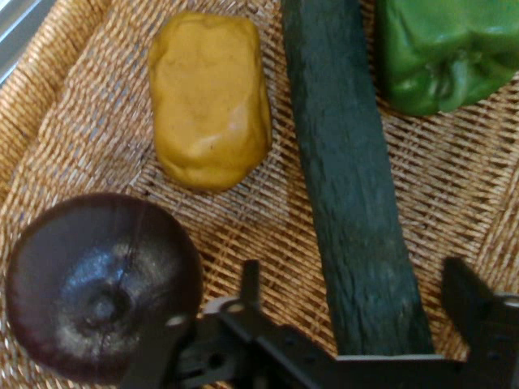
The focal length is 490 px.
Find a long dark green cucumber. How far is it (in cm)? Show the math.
Pixel: (349, 161)
Endpoints: (307, 187), (390, 169)
Size in pixels = √((390 - 307)² + (187 - 169)²) = 85 px
Actual size ≈ 3.5 cm
Distance = focal length · actual size / size in pixels = 490 · 3.5 / 85 = 20.2 cm
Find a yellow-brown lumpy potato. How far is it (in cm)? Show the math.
Pixel: (208, 96)
Endpoints: (151, 105), (267, 96)
Size in pixels = √((267 - 151)² + (105 - 96)²) = 116 px
Actual size ≈ 5.4 cm
Distance = focal length · actual size / size in pixels = 490 · 5.4 / 116 = 22.8 cm
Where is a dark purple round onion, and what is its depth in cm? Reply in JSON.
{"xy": [100, 283], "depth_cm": 18.9}
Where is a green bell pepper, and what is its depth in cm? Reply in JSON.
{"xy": [447, 49], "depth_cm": 20.9}
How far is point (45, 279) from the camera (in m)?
0.188
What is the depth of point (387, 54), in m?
0.223
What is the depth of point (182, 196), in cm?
26.5
